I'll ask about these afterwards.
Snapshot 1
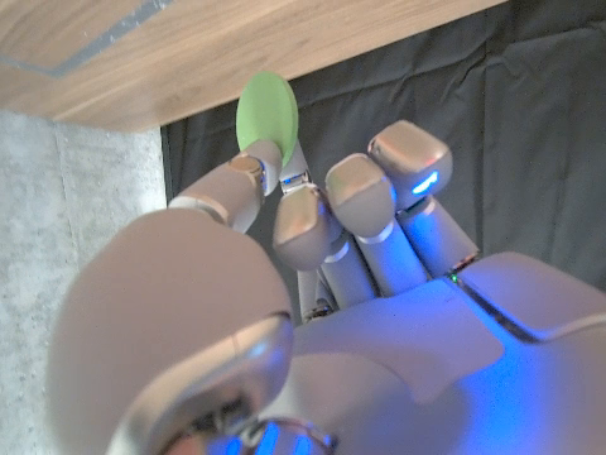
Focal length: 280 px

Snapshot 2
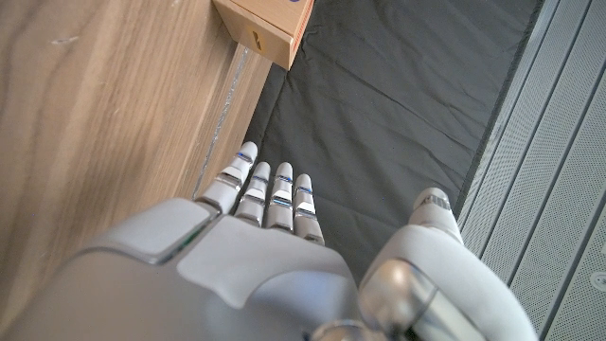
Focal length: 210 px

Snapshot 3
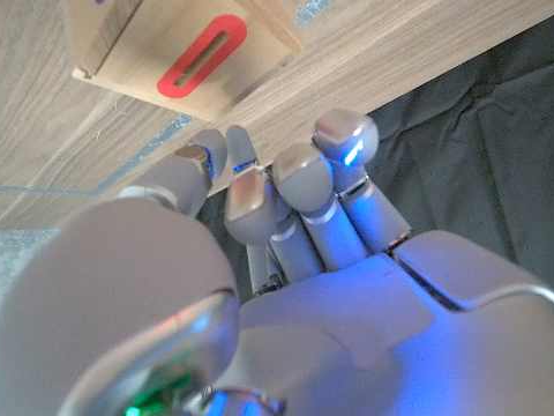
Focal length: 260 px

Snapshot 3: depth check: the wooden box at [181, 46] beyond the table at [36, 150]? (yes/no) no
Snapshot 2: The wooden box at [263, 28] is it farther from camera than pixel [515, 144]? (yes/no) no
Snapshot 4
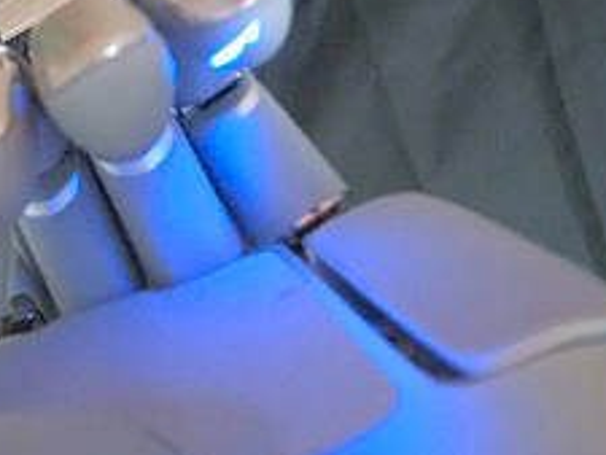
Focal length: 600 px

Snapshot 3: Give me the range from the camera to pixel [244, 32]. Estimated at 13.6 cm.
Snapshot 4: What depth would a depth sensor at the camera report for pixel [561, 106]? Roughly 47.3 cm.
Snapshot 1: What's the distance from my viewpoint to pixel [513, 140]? About 40.9 cm.
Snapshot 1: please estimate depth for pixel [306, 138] Close to 55.7 cm.
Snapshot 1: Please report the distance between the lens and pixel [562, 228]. About 38.3 cm from the camera.
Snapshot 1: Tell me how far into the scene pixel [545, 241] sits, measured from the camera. 39.3 cm, roughly.
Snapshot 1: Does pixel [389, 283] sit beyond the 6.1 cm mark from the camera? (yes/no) yes
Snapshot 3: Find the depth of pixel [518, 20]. 32.7 cm or so.
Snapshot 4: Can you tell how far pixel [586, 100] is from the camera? It's 47.1 cm away.
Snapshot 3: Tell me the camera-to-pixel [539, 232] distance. I'd estimate 33.9 cm.
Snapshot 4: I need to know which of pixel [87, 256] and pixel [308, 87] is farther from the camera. That would be pixel [308, 87].
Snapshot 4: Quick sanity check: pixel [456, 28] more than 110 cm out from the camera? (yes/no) no
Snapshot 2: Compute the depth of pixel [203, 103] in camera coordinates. I'd estimate 28.2 cm.
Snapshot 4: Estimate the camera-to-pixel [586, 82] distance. Estimated at 47.1 cm.
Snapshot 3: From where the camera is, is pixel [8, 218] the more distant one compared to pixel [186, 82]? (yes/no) yes
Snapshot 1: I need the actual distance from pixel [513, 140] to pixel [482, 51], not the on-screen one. It comes to 13.9 cm.
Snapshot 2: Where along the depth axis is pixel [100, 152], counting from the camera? 15.3 cm.
